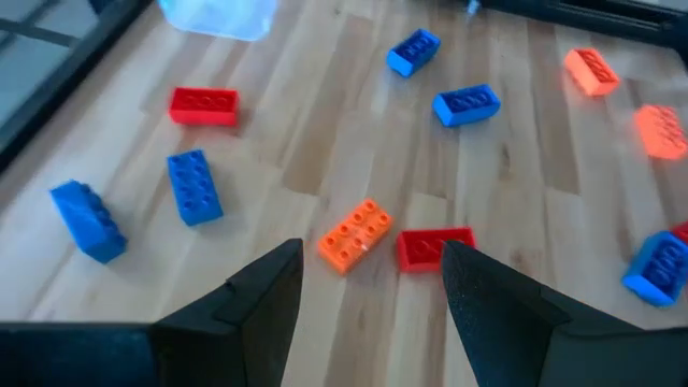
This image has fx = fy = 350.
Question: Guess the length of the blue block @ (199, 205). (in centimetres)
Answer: 7 centimetres

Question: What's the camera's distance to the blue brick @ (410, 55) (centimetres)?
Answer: 41 centimetres

